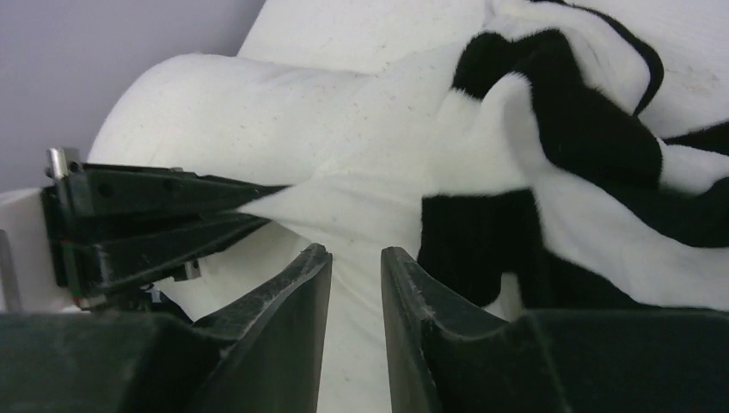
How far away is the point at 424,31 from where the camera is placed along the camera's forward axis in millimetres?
434

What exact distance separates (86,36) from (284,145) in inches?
18.77

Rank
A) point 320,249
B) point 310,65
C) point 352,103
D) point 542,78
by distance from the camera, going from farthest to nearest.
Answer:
1. point 310,65
2. point 352,103
3. point 542,78
4. point 320,249

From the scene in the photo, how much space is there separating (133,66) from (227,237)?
0.520 meters

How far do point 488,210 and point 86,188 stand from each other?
0.624ft

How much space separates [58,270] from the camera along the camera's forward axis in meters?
0.180

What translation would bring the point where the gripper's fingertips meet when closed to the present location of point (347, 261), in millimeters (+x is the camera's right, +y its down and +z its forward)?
(-5, 14, 64)

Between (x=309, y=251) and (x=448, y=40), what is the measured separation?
366 mm

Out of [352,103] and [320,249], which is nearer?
[320,249]

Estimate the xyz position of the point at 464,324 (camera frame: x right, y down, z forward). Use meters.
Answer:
(0.020, 0.023, 0.071)

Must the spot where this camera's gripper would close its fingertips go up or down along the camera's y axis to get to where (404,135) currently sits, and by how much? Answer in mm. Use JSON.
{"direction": "up", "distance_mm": 57}

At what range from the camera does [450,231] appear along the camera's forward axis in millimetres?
184

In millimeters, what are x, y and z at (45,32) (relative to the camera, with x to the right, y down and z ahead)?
(-429, -236, 501)

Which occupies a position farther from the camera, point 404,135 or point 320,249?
point 404,135

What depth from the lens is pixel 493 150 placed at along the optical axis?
169 millimetres

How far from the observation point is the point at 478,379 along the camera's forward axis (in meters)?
0.046

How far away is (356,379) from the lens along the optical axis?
0.209 m

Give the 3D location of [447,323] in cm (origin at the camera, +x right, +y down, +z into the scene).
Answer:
(1.6, 2.2, 7.1)

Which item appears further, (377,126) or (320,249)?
(377,126)

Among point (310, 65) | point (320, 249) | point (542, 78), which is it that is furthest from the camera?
point (310, 65)

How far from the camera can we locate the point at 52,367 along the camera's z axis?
31mm

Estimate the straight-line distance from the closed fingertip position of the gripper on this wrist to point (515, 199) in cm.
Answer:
7.8

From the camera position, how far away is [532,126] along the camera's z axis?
0.563ft

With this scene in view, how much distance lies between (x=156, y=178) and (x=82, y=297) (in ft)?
0.222

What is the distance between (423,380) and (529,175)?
13.2cm

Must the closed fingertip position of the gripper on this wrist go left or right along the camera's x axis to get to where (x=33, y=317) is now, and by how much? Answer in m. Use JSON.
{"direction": "left", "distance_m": 0.027}

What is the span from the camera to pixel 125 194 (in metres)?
0.189
